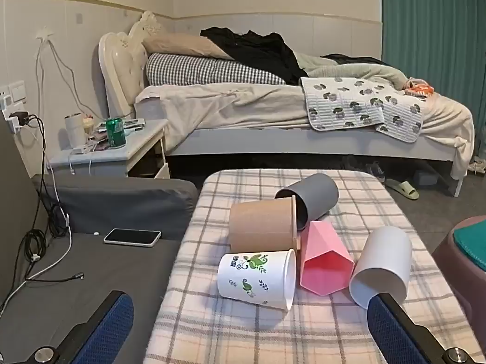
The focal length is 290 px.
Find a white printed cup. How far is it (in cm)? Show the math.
Location: (261, 277)
Endpoints: (256, 252), (256, 304)
Size in the image = 304 - 252 = 52 px
Physical size ~ 5.8 cm
Depth = focal length * physical size / size in the image = 290 * 5.8 / 52 = 32.3 cm
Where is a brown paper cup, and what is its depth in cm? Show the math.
Location: (258, 225)
Endpoints: (229, 226), (296, 223)
Size in the image = sqrt((296 - 229)**2 + (226 - 223)**2) = 67 px
Physical size ~ 8.7 cm
Depth = focal length * physical size / size in the image = 290 * 8.7 / 67 = 37.7 cm
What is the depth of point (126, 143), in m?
0.990
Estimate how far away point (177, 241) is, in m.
0.770
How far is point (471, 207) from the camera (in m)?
1.447
